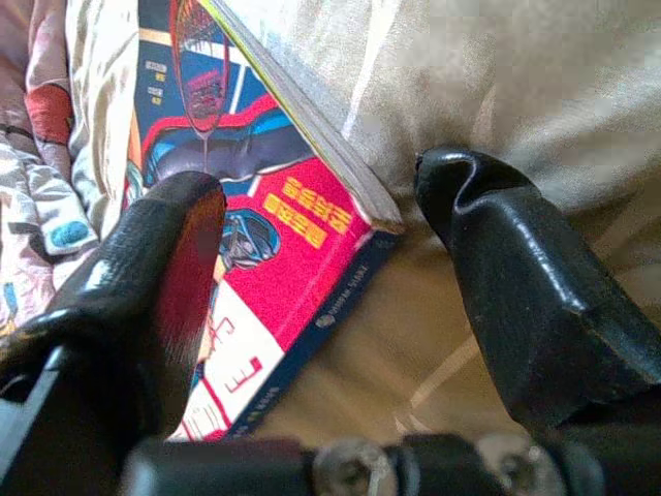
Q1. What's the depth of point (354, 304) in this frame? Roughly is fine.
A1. approximately 0.12 m

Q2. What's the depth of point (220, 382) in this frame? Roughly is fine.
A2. approximately 0.16 m

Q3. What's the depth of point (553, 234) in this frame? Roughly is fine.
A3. approximately 0.06 m

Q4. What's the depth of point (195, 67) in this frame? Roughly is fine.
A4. approximately 0.15 m

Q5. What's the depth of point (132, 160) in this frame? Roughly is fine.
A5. approximately 0.22 m

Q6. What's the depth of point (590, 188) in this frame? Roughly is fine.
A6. approximately 0.08 m

